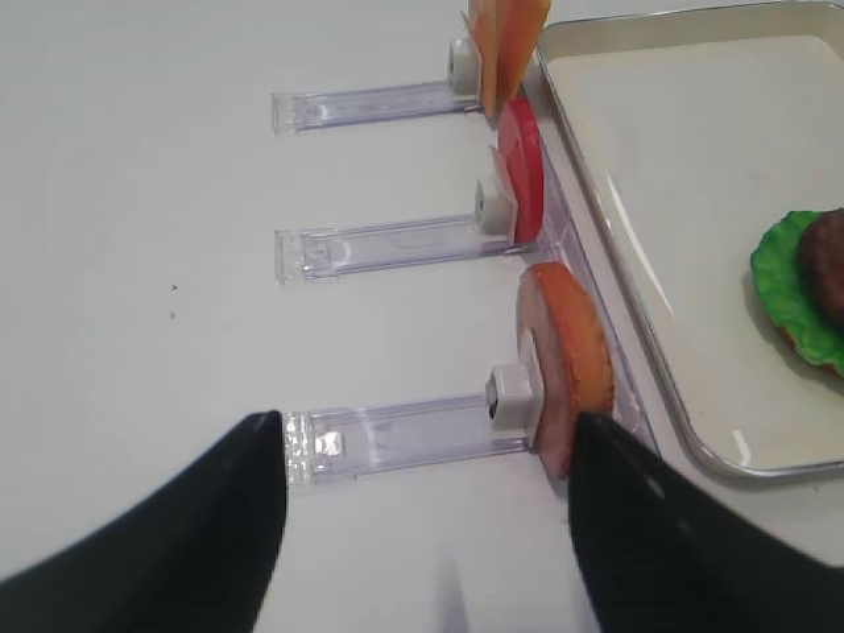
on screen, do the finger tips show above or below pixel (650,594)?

above

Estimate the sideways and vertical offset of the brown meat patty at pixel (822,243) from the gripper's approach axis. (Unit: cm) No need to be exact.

right 20 cm, down 3 cm

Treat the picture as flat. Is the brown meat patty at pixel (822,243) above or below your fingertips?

above

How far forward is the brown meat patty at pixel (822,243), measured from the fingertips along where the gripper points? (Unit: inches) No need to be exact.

around 8 in

